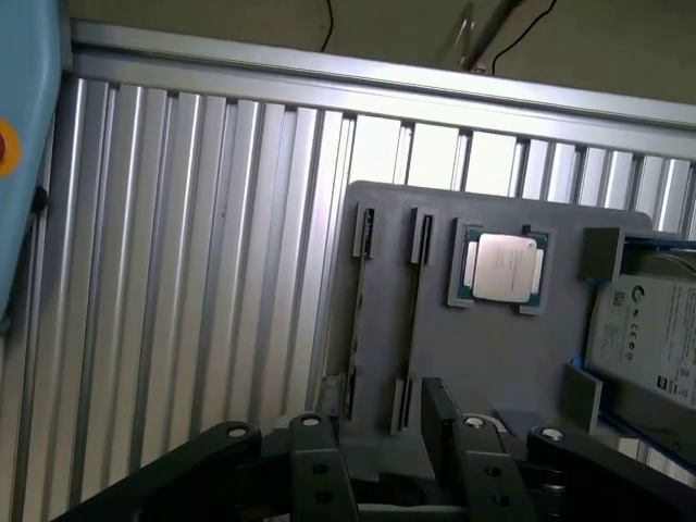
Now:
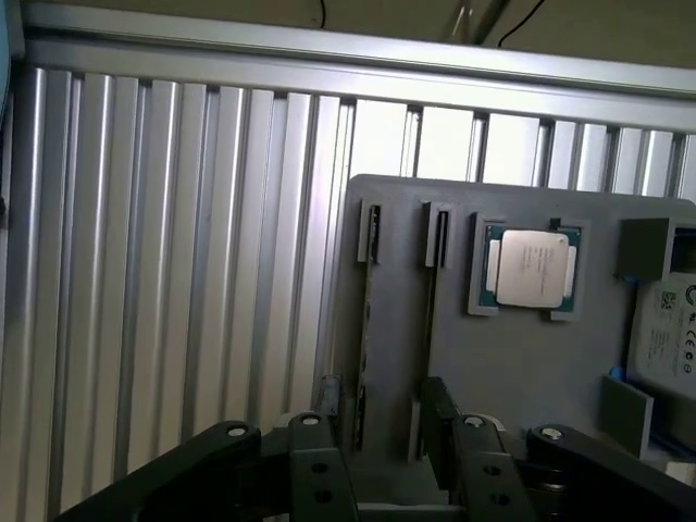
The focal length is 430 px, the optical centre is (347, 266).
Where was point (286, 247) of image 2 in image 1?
[291, 242]
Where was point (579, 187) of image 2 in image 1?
[549, 198]
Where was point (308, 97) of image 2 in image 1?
[315, 111]
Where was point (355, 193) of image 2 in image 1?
[352, 197]
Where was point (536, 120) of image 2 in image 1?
[514, 138]
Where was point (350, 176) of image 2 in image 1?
[349, 182]
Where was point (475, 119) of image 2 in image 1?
[461, 135]
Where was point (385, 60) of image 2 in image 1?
[383, 82]
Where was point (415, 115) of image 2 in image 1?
[408, 130]
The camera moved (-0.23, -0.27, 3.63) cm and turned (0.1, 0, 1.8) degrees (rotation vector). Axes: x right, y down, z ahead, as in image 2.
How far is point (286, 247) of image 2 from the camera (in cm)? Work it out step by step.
In image 1: (291, 242)
Lens distortion: small
Without the rotation = (291, 242) rotated by (-0.1, 0, -1.8) degrees = (290, 245)
Disparity in x = 290 - 286 = 4 px, too small to triangulate
Depth by eye ~ 25.7 cm
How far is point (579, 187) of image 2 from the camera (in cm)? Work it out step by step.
In image 1: (549, 198)
Lens distortion: small
Without the rotation = (549, 198) rotated by (-0.1, 0, -1.8) degrees = (547, 192)
Disparity in x = 547 - 579 = -32 px
Pixels from centre = 547 - 347 = 200 px
Depth = (focal length * move right - pixels from centre * move ahead) / disparity = (430 * (-0.23) - 200 * 3.63) / (-32) = (-98.9 - 726) / (-32) = -824.9 / (-32) = 25.8 cm
